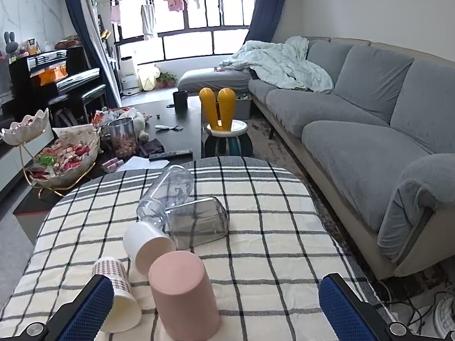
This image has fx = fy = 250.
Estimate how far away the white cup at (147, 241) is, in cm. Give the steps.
Actual size: about 5.8 cm
Opposite edges: (130, 258), (160, 230)
Apparent size = sqrt((160 - 130)^2 + (258 - 230)^2) = 41 px
Distance from the camera = focal length * actual size / apparent size = 250 * 5.8 / 41 = 35.4 cm
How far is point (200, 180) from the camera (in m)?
0.554
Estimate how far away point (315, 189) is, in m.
1.301
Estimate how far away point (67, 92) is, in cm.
202.1
